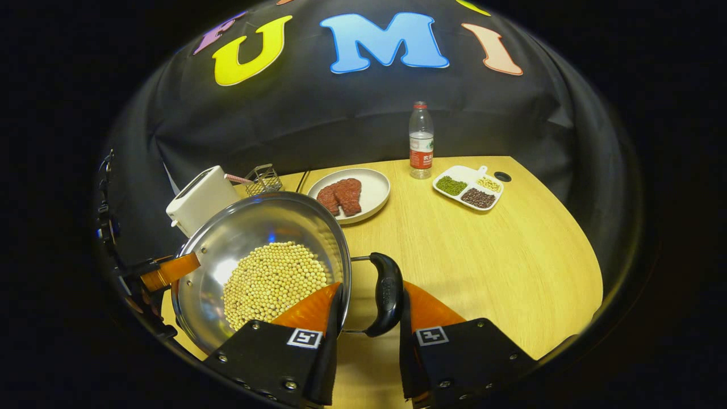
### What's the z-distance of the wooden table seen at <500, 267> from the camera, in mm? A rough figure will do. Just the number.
227

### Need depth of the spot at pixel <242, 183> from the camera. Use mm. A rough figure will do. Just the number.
425

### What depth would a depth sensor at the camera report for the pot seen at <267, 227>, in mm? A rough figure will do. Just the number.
240

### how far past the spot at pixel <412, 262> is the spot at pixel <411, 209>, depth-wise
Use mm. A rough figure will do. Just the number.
102

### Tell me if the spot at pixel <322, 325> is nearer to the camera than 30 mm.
No

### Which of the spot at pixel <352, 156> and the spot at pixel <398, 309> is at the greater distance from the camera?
spot at pixel <352, 156>

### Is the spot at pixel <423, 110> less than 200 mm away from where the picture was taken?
No

